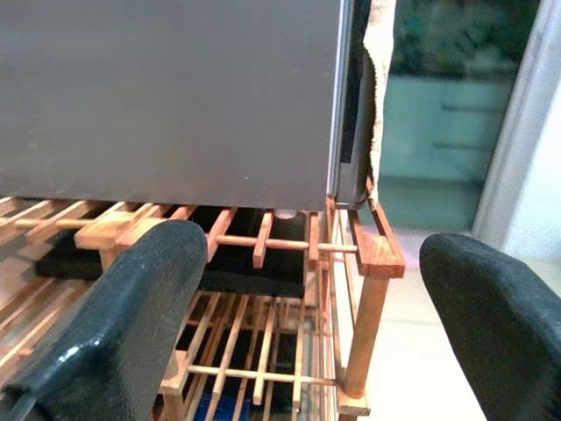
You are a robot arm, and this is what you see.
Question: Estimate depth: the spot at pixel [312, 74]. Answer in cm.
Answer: The camera depth at the spot at pixel [312, 74] is 30.4 centimeters.

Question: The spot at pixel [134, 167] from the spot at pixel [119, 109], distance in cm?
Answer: The spot at pixel [134, 167] and the spot at pixel [119, 109] are 5.9 centimeters apart.

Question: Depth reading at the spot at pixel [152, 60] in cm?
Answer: The spot at pixel [152, 60] sits 31.3 centimeters from the camera.

